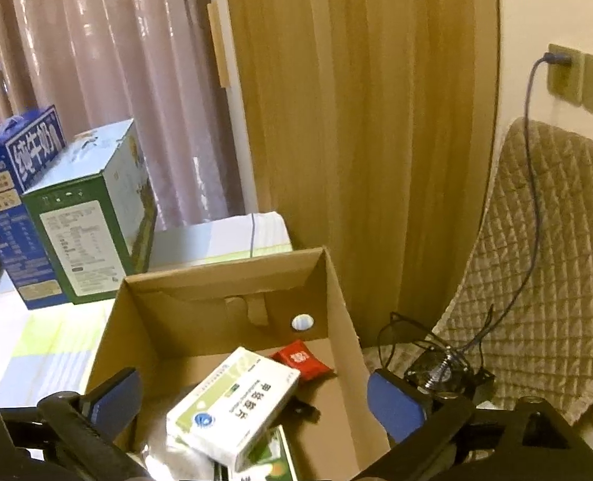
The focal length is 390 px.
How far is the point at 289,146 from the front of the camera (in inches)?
26.31

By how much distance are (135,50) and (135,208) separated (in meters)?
0.940

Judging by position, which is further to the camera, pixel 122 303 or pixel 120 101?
pixel 120 101

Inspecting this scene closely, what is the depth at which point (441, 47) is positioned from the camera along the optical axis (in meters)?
0.622

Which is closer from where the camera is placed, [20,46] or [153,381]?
[153,381]

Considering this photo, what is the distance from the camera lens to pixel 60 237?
1.563 feet

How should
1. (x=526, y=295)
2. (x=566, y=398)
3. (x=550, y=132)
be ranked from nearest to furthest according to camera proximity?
(x=566, y=398) → (x=550, y=132) → (x=526, y=295)

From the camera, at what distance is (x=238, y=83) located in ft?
2.005

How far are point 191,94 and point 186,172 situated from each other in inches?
12.25

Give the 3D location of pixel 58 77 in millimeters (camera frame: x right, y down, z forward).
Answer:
(-855, -635, 1182)

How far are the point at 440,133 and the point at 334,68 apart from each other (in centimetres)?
24.8

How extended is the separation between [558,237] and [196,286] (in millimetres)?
536

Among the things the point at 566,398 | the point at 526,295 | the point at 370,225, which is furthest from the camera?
the point at 370,225

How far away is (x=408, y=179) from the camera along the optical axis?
0.751 meters

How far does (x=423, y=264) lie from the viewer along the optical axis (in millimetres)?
874

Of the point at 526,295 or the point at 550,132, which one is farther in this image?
the point at 526,295

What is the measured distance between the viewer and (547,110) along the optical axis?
1.856 ft

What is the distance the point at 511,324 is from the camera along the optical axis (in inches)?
25.21

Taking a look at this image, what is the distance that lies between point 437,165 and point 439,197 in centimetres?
7.3

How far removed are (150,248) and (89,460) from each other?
0.629 m

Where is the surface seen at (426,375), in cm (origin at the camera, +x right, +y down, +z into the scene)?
(27.2, 26.8, 74.5)

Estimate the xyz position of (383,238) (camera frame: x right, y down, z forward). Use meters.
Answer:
(0.181, -0.006, 0.812)

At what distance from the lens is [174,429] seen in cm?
29.1
